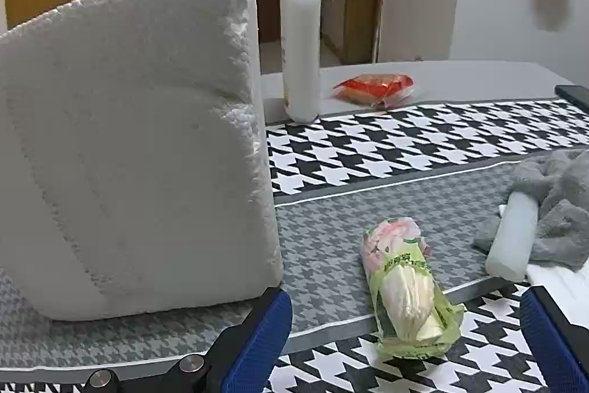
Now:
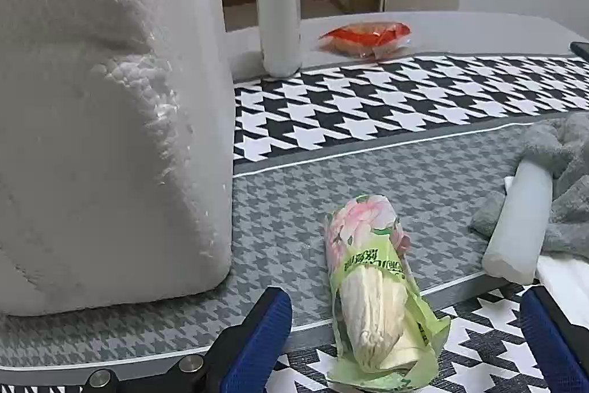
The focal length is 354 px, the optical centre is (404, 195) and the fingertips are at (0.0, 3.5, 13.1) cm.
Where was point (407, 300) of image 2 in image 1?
[433, 289]
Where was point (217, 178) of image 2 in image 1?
[271, 205]
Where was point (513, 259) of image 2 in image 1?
[508, 264]
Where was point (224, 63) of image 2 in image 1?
[262, 109]
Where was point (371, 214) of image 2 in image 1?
[401, 230]
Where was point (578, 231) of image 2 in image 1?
[559, 243]
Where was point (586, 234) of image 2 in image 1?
[566, 245]
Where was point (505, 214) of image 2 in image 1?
[500, 233]
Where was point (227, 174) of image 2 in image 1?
[272, 203]
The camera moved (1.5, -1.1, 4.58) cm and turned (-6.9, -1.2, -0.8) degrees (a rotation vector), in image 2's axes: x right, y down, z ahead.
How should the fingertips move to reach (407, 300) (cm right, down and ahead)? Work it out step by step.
Same point in image 1: (433, 289)
Lens distortion: small
Corrected for the turn = (433, 289) rotated by (6.9, 1.2, 0.8) degrees = (439, 245)
Parallax in y = 245 - 300 = -55 px
Pixels from centre = 245 - 195 = 50 px
Depth = (focal length · move down - pixels from centre · move ahead) / parallax = (354 · (-1.1) - 50 · 4.58) / (-55) = (-389.4 - 229) / (-55) = -618.4 / (-55) = 11.2 cm
Right of the camera = (x - centre x) · depth / focal length = (407 - 404) · 11.2 / 354 = 0.1 cm
Down from the camera = (y - centre y) · depth / focal length = (300 - 195) · 11.2 / 354 = 3.3 cm
Offset = (right, down, depth) - fingertips = (0.1, 3.3, 11.2) - (0.0, 3.5, 13.1) = (0.1, -0.2, -1.9) cm
Would closing now pinch that exact spot? yes
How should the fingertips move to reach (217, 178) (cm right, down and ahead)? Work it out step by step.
Same point in image 1: (271, 205)
Lens distortion: too large to triangulate
Depth ≈ 14.9 cm
Right of the camera ≈ -8.7 cm
Down from the camera ≈ -0.8 cm
Offset = (right, down, depth) - fingertips = (-8.7, -0.8, 14.9) - (0.0, 3.5, 13.1) = (-8.7, -4.3, 1.8) cm
Would closing now pinch that exact spot? no
